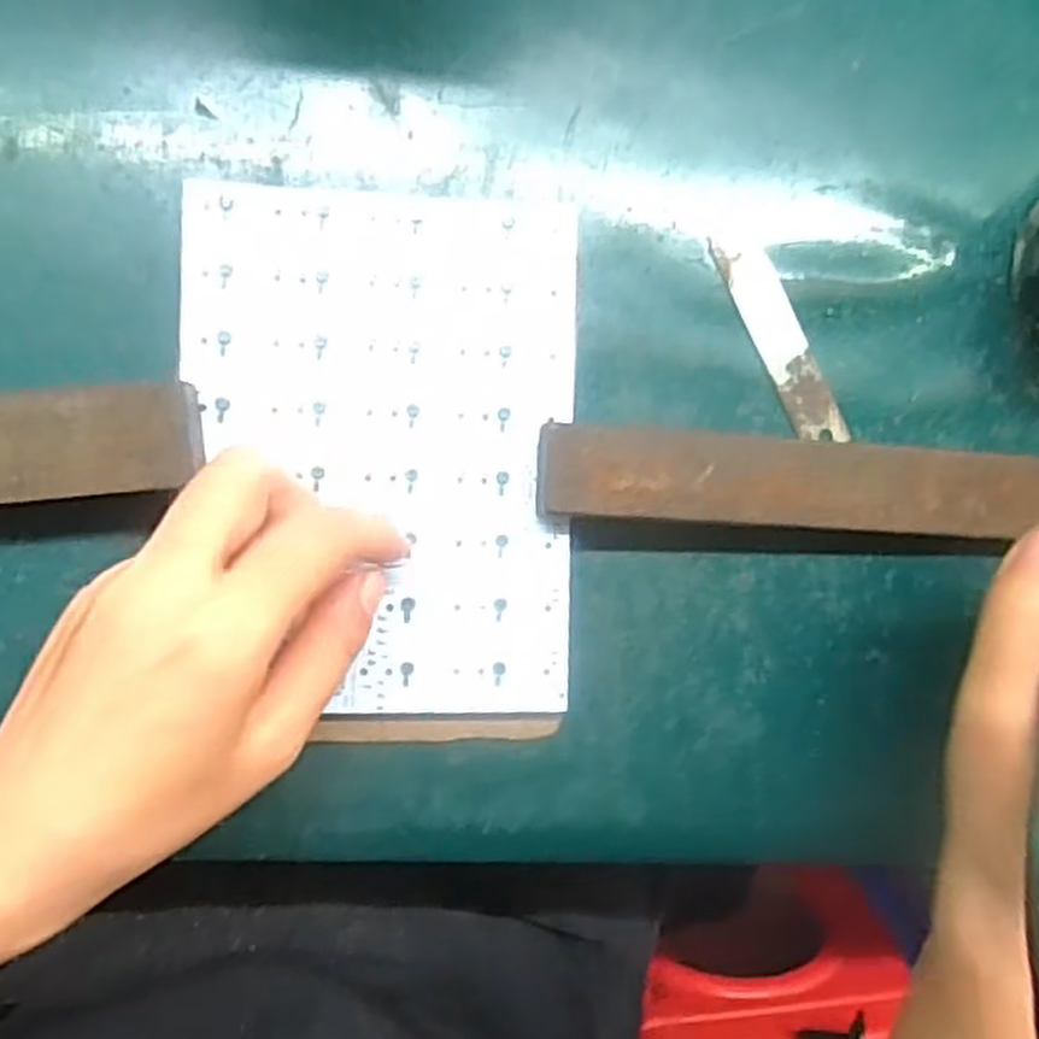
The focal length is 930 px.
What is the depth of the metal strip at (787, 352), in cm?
33.4
